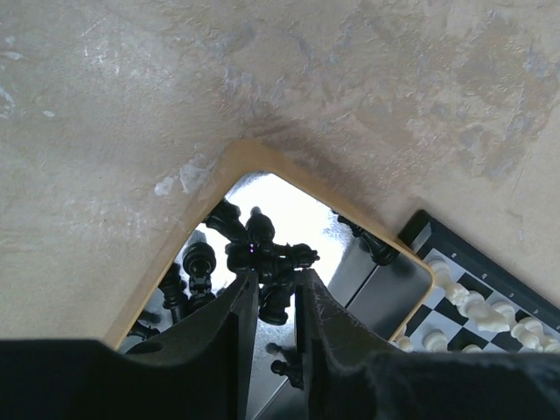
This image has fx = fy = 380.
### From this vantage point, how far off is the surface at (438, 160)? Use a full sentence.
By my estimate, the surface at (438, 160) is 21.3cm from the camera.

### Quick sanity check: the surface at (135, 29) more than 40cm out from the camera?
no

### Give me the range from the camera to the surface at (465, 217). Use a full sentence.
From where the picture was taken, the surface at (465, 217) is about 23.2cm away.

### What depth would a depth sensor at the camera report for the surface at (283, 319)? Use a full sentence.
The depth at the surface at (283, 319) is 21.1cm.

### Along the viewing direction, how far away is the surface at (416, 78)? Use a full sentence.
Along the camera's viewing axis, the surface at (416, 78) is 19.3cm out.

